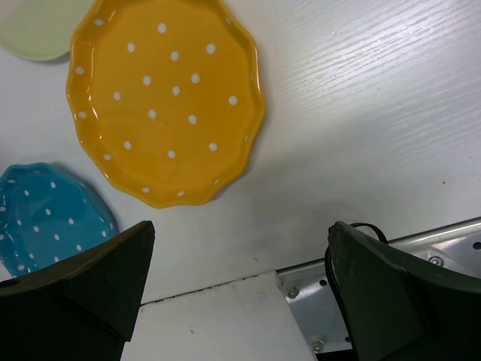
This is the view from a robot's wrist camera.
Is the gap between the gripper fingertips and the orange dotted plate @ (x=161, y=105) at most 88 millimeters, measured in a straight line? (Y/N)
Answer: N
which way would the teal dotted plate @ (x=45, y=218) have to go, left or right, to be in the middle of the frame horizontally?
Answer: right
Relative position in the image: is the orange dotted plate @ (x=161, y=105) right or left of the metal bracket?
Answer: left
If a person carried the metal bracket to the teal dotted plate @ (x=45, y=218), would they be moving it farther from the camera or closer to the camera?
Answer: farther
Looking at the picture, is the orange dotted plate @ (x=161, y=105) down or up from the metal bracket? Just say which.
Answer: up
